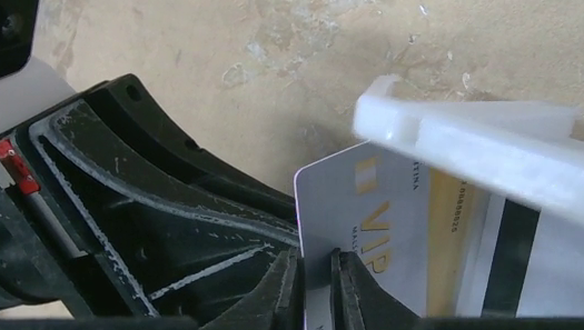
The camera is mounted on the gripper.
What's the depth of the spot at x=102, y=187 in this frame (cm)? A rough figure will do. 18 centimeters.
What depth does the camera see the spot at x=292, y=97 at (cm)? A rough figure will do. 26 centimeters.
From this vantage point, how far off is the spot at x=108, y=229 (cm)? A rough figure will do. 18 centimeters.
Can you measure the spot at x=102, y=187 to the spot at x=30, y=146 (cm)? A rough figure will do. 3 centimeters.
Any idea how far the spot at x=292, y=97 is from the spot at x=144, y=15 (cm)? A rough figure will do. 17 centimeters.
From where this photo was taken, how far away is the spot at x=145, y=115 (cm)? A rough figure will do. 20 centimeters.
